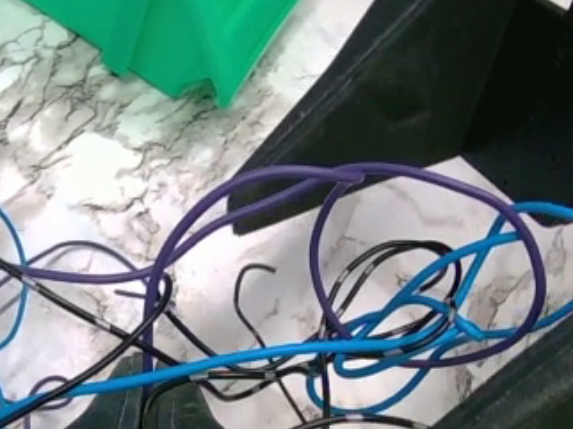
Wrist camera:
[request] Compute the depth of point (308,408) in camera coordinates. Give it in inches.
[reply] 11.5 inches.
[request] Of point (15,346) and point (474,82), which is a longer way from the camera?
[reply] Point (15,346).
[request] Judging by depth only, is point (271,164) nearer to the viewer than point (38,412)?
[reply] Yes.
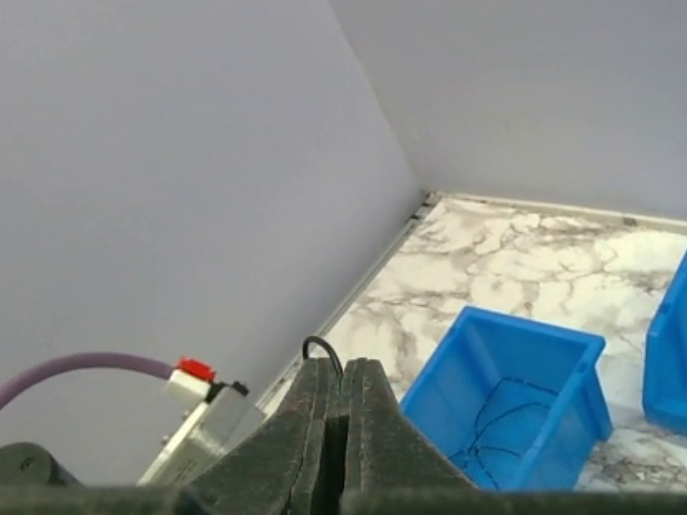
[request] Compute the depth of point (497,391) in camera coordinates. Give it in inches.
[reply] 27.5 inches.
[request] Of point (598,245) and point (482,381), which is a longer way from the camera?
[reply] Point (598,245).
[request] Judging by depth only, is point (38,459) nearer to the viewer than point (267,63)?
[reply] Yes.
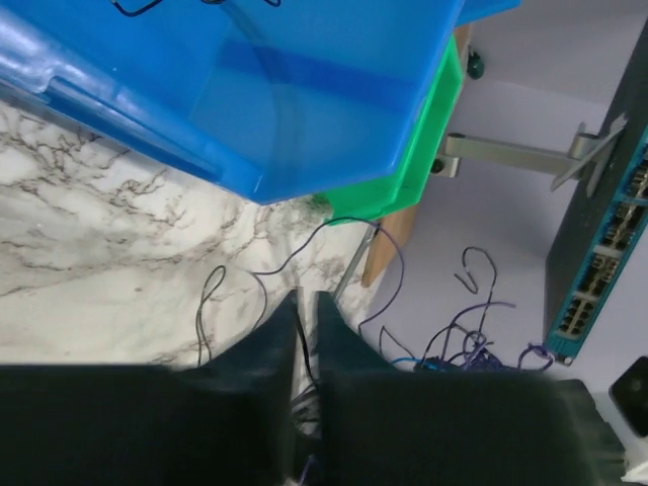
[request] Compute the depth of point (436,43) in camera coordinates. Give it in inches.
[reply] 6.8 inches.
[request] Of point (335,161) and point (460,192), which is a longer way from the camera?
[reply] Point (460,192).
[request] Judging by depth only, is point (489,287) nearer to the viewer than point (621,410)?
[reply] No.
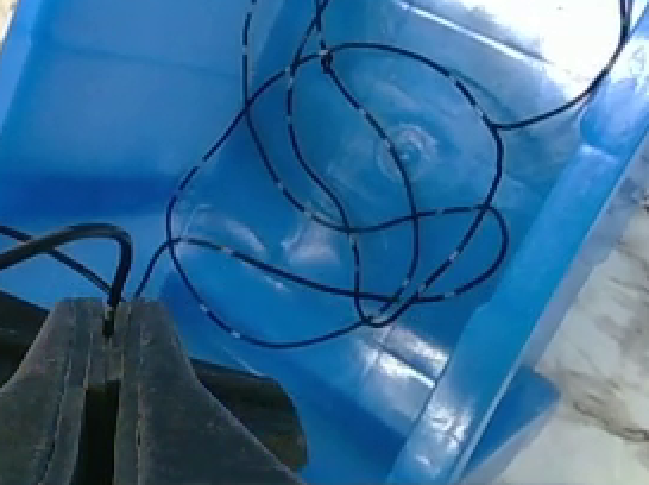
[request] Compute the depth of point (362,127) in camera coordinates. Give it in inches.
[reply] 12.2 inches.
[request] Of point (284,236) and point (616,131), which is a longer way from the camera?
[reply] Point (284,236).
